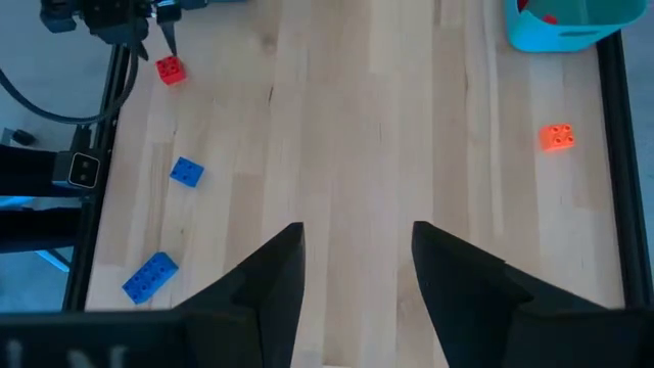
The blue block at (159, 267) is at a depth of 447 millimetres.
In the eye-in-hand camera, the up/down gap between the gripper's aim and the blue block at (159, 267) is 209 millimetres down.
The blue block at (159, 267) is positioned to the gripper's left.
